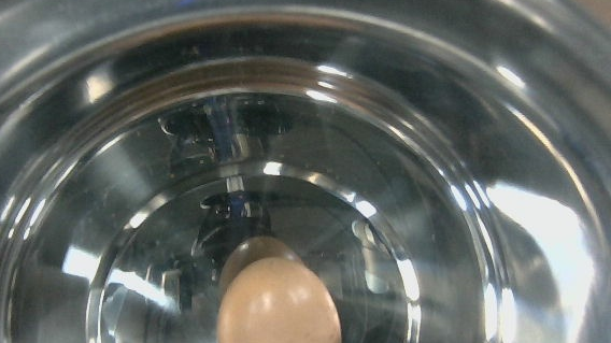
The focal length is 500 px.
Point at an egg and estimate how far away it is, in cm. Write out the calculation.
Position in the image: (278, 334)
Edges: (217, 338), (340, 338)
Span in pixels = 340 - 217 = 123 px
Physical span ≈ 4.1 cm
Distance from the camera = focal length × physical span / span in pixels = 500 × 4.1 / 123 = 16.7 cm
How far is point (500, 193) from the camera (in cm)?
15.9
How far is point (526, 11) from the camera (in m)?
0.117
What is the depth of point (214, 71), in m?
0.156
